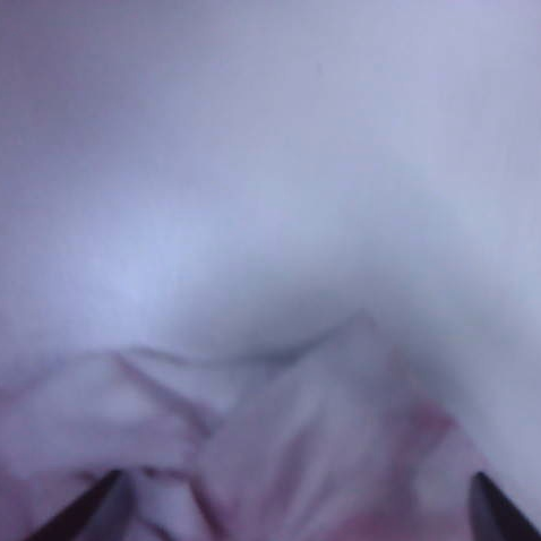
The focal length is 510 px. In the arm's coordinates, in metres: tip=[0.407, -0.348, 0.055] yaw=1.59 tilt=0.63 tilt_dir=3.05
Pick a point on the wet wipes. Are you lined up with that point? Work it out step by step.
Wet wipes: pixel (281, 447)
Where the gripper would land if lowered vertically: (297, 454)
Gap right in the picture ≈ -0.003 m
Gap up in the picture ≈ 0.001 m
Picture right, in the arm's axes = (cos(yaw), sin(yaw)) = (cos(1.59), sin(1.59)) = (-0.019, 1.000)
Picture up, in the arm's axes = (-sin(yaw), cos(yaw)) = (-1.000, -0.019)
Move = gap right × picture right + gap up × picture up = -0.003 × (-0.019, 1.000) + 0.001 × (-1.000, -0.019) = (-0.001, -0.003) m
New position = tip + move = (0.407, -0.348) + (-0.001, -0.003) = (0.406, -0.351) m
Distance to move = √((-0.001)² + (-0.003)²) = 0.003 m
Lined up (within 0.02 m)? 0.003 < 0.02, so yes
